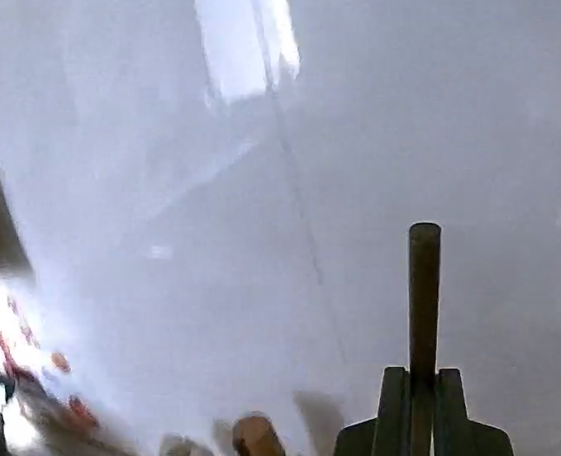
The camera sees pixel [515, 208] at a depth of 20.8 centimetres.
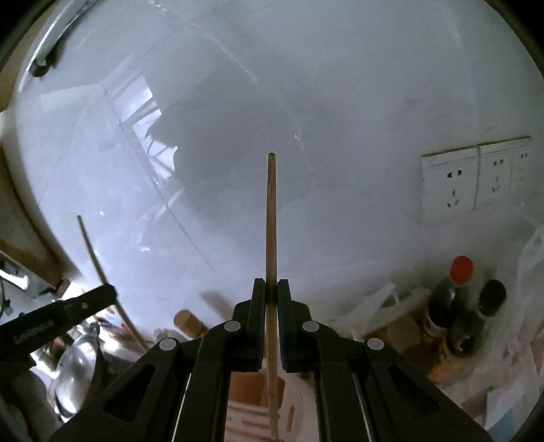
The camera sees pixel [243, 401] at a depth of 17.4 centimetres.
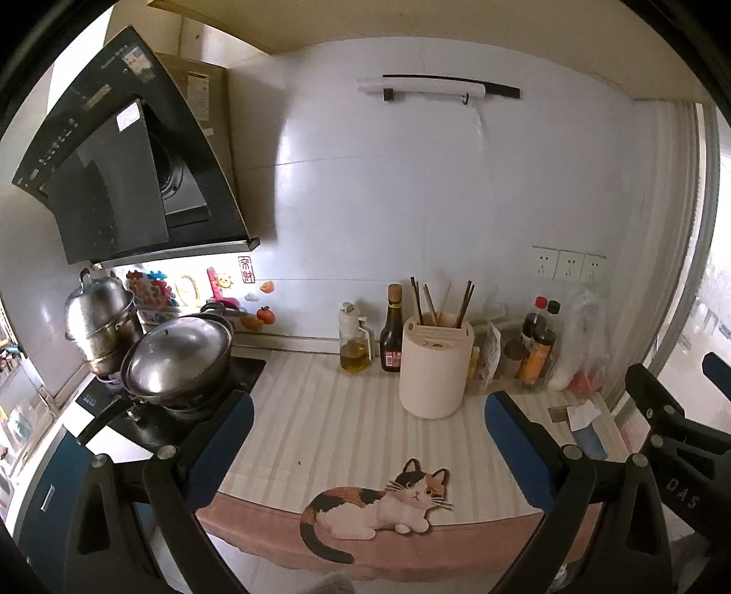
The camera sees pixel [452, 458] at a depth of 49.3 centimetres.
